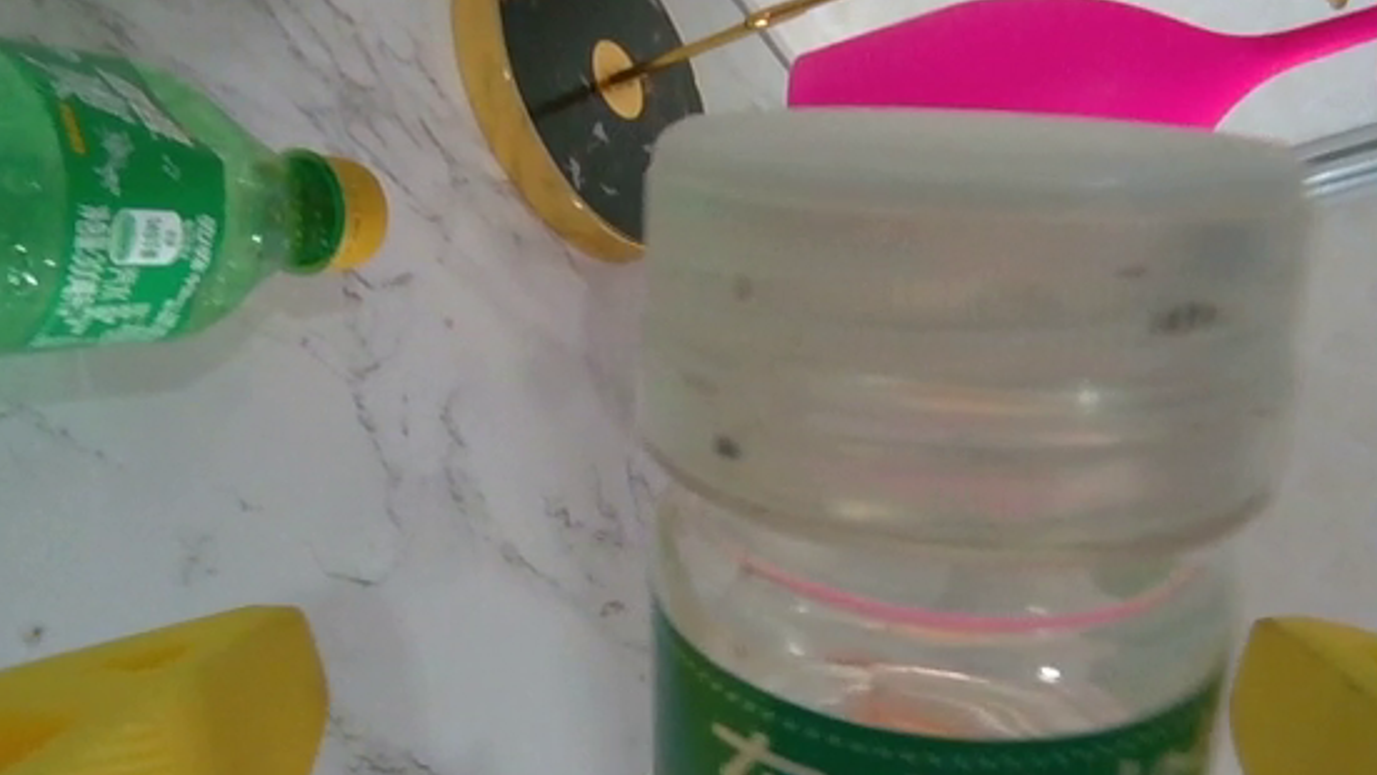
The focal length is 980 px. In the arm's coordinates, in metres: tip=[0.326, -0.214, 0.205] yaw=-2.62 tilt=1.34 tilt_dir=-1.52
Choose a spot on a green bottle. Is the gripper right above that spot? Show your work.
Green bottle: at (121, 226)
Where the gripper would land: left of the image
Error right in the image: about -0.018 m (as if seen from straight overhead; perspective puts the point's pixel right of the landing spot)
Error up in the image: about 0.090 m
Image right, in the arm's axes = (cos(yaw), sin(yaw)) = (cos(-2.62), sin(-2.62)) = (-0.867, -0.498)
Image up, in the arm's axes = (-sin(yaw), cos(yaw)) = (0.498, -0.867)
Move = error right * image right + error up * image up = -0.018 * (-0.867, -0.498) + 0.090 * (0.498, -0.867) = (0.060, -0.069) m
Target = tip + move = (0.326, -0.214) + (0.060, -0.069) = (0.386, -0.283) m
Distance to move = sqrt(0.060^2 + (-0.069)^2) = 0.091 m
Lined up (within 0.02 m)? 0.091 >= 0.02, so no
